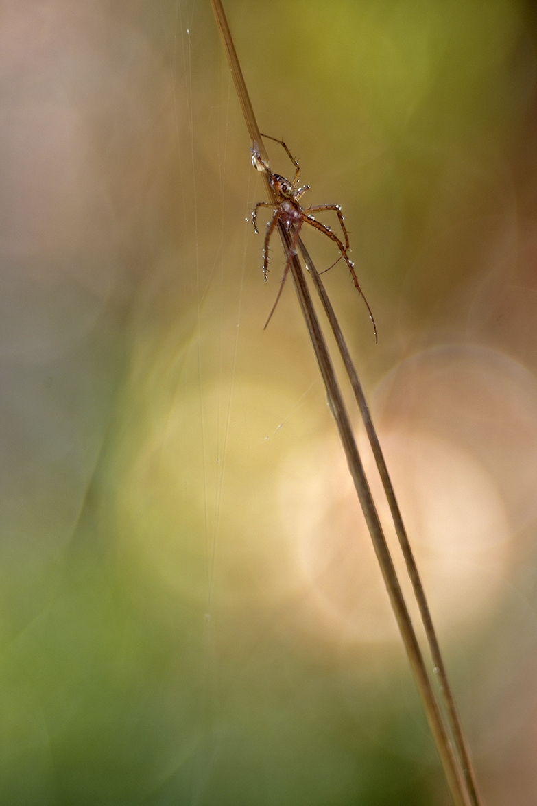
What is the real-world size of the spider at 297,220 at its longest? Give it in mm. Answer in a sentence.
Lengthwise, the spider at 297,220 comes in at around 16 millimeters.
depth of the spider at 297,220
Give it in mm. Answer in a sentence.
The scene depth at the spider at 297,220 is 39 millimeters.
